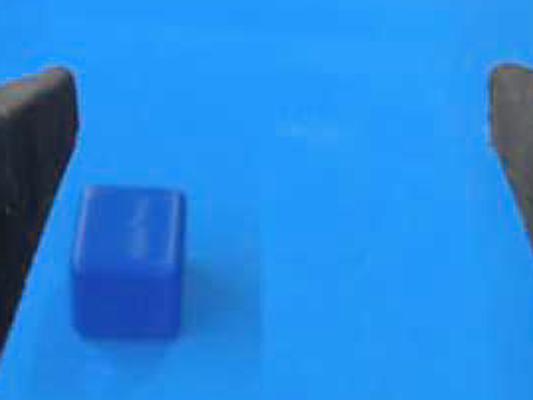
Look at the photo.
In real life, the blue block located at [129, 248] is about 5.4 cm long.
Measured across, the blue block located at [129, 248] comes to 3.7 cm.
